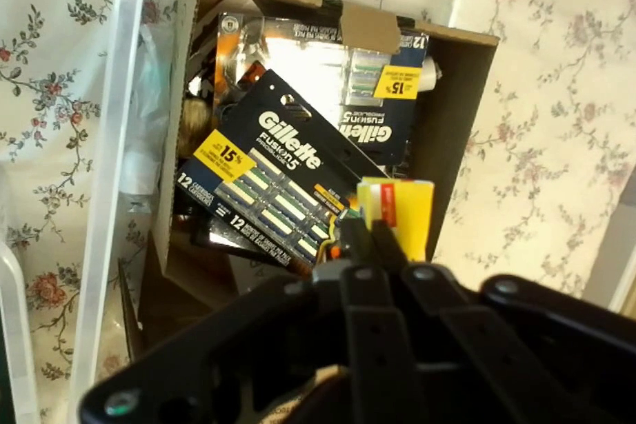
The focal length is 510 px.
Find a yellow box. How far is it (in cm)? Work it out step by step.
Pixel: (416, 214)
Endpoints: (363, 214), (429, 222)
Apparent span = sqrt((429 - 363)^2 + (222 - 214)^2) = 66 px
True span ≈ 2.2 cm
Depth = focal length * true span / apparent span = 510 * 2.2 / 66 = 17.0 cm
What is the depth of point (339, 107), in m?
0.478
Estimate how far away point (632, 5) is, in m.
0.623
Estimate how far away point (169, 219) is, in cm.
41.4
